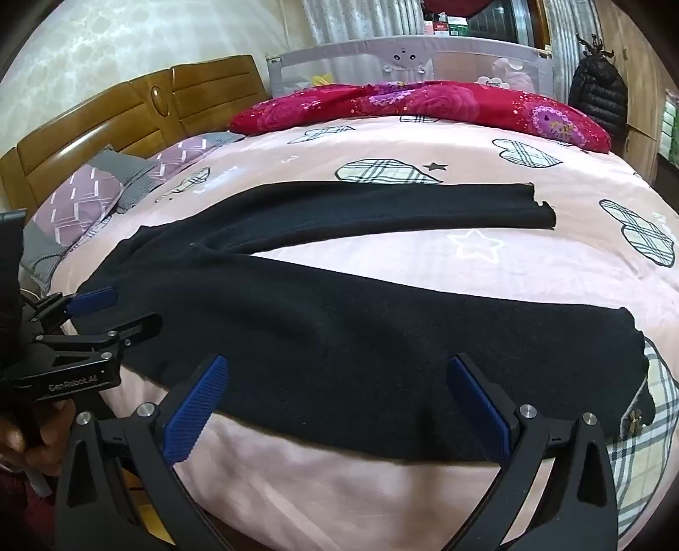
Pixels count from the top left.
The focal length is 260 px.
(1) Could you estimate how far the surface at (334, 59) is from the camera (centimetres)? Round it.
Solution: 130 cm.
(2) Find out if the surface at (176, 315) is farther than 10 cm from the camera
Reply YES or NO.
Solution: YES.
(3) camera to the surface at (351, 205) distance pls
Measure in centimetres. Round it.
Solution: 32 cm.
